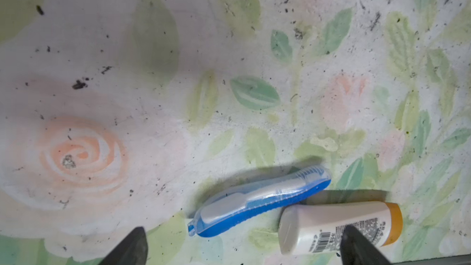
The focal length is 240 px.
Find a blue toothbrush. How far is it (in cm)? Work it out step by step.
Position in the image: (260, 199)
Endpoints: (189, 225), (326, 169)
Apparent size = sqrt((326 - 189)^2 + (225 - 169)^2) = 148 px
Physical size: about 10.5 cm
Depth = focal length * physical size / apparent size = 240 * 10.5 / 148 = 17.0 cm
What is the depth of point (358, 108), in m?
0.188
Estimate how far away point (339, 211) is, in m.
0.190
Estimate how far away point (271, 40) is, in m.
0.149
